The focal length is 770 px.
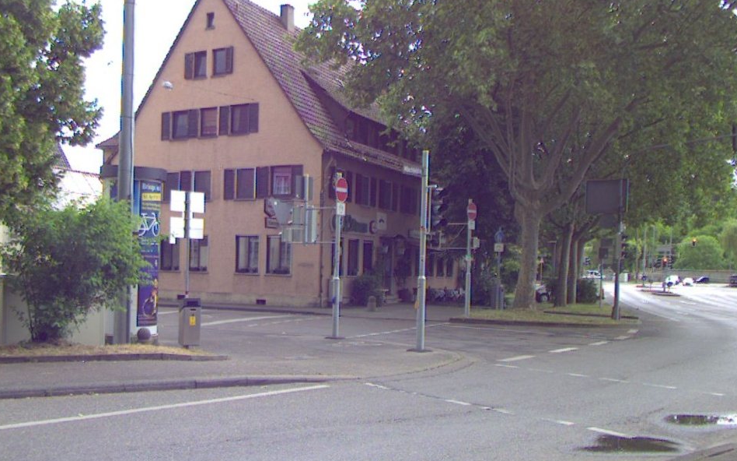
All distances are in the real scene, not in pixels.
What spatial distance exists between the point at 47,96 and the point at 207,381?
4.73 m

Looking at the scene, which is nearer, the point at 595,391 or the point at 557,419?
the point at 557,419

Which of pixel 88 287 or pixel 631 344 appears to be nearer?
pixel 88 287

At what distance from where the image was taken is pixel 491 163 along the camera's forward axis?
36.2 metres

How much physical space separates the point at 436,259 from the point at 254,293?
1622 cm

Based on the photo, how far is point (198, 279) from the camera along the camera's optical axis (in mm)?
34881

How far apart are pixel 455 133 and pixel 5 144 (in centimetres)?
3150

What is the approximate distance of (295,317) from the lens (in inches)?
969

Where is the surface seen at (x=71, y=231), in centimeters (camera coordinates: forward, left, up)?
(1119, 453, 0)

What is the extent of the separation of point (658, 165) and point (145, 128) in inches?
1029

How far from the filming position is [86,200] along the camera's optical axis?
11598mm

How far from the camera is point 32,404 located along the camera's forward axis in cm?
766

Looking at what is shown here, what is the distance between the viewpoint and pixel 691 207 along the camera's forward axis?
55.9m

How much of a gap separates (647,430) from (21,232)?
29.8 ft

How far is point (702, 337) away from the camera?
858 inches

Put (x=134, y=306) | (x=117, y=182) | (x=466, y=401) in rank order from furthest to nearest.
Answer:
(x=134, y=306)
(x=117, y=182)
(x=466, y=401)

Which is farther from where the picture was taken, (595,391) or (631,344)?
(631,344)

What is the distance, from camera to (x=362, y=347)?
15.9 meters

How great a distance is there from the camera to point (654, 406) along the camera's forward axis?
9.93 m

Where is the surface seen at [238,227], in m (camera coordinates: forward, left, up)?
(34.14, 5.91, 0.14)

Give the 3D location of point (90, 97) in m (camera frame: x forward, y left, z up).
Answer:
(11.23, 4.21, 1.95)

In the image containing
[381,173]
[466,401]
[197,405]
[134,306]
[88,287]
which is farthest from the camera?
[381,173]

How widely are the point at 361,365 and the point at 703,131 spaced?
26431 millimetres
